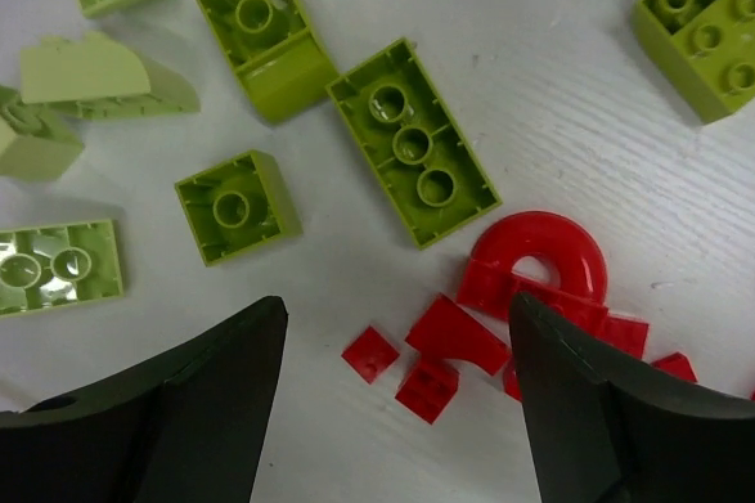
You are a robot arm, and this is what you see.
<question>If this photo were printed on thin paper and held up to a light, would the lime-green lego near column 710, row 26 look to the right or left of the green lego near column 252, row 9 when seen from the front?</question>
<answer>right</answer>
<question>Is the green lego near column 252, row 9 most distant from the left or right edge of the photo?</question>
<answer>right</answer>
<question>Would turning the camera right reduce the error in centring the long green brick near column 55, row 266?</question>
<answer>no</answer>
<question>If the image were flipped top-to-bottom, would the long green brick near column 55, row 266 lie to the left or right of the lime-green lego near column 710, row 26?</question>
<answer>left</answer>
